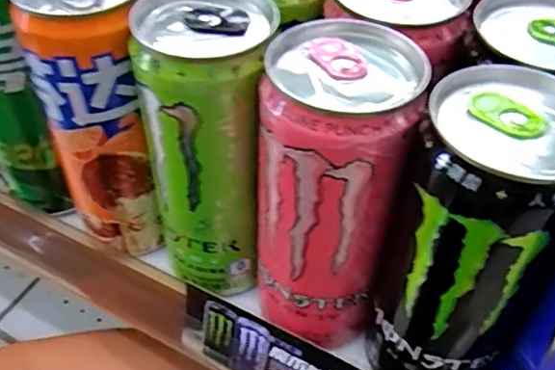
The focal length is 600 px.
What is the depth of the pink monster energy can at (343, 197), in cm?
24.5
